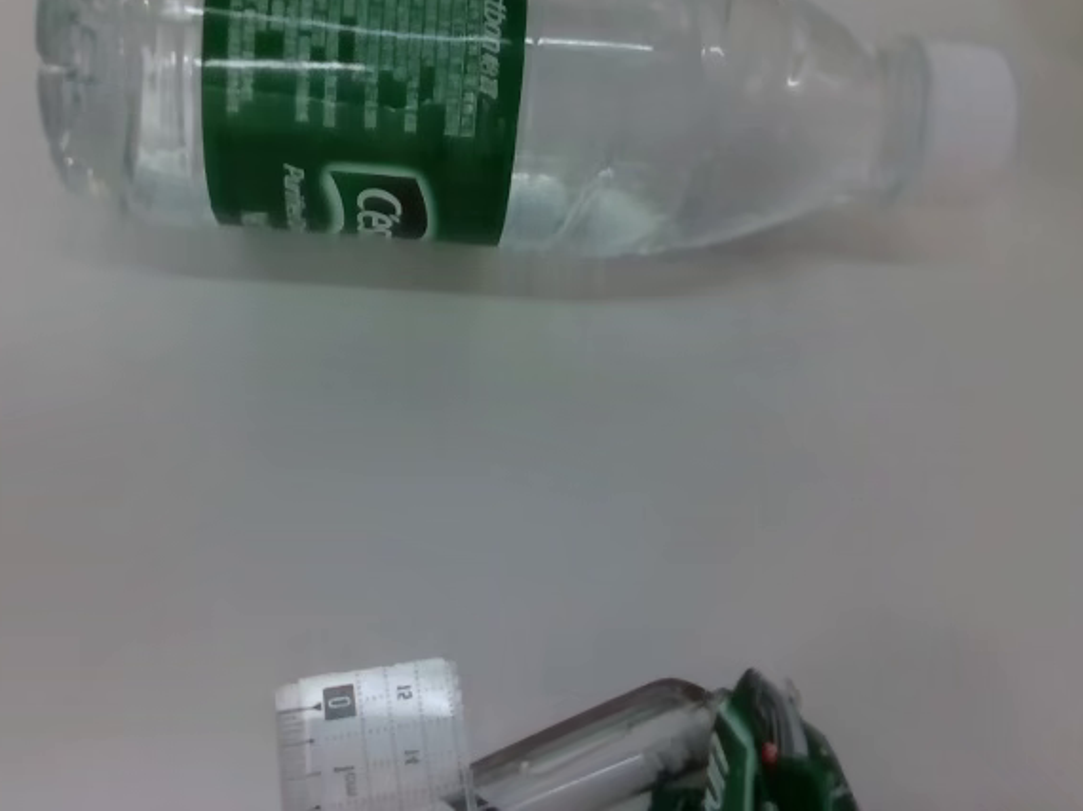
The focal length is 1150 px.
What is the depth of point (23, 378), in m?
0.217
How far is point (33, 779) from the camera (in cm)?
18.9
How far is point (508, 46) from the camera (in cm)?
19.6
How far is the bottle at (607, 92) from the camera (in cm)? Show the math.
Real span: about 17.6 cm
Edges: (38, 48), (1015, 125)
Apparent span = sqrt((1015 - 38)^2 + (125 - 48)^2) = 980 px
Distance from the camera = focal length * real span / apparent span = 1150 * 17.6 / 980 = 20.7 cm
